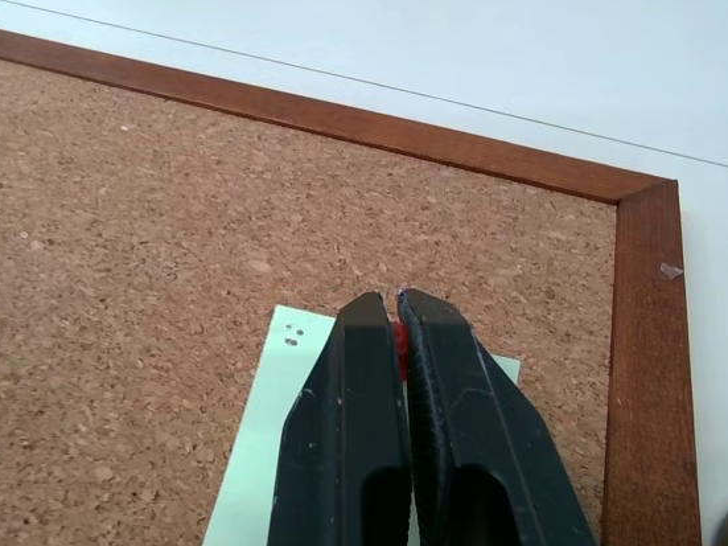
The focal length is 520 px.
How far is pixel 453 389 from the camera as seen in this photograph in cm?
6.9

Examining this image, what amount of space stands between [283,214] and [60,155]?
0.278 feet

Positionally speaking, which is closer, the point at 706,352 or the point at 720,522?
the point at 720,522

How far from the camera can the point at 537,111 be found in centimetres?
22.3

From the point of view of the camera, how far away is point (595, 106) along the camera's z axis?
0.23 metres

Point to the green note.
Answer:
(268, 447)

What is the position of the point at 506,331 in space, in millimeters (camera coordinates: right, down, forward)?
(37, 15, 138)

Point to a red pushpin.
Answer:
(398, 339)

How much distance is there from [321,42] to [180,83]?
85 millimetres

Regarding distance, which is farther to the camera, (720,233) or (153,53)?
(153,53)

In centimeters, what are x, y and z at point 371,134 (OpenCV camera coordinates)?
(0.3, -5.0, 18.5)

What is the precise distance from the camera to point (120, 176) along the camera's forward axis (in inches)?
6.61

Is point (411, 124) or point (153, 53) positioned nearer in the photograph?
point (411, 124)

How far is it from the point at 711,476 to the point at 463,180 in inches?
4.13

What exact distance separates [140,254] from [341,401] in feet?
0.34

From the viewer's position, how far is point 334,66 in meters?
0.24

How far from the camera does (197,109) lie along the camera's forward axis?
0.19m

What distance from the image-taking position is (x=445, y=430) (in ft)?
0.21

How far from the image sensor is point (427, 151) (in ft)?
0.59
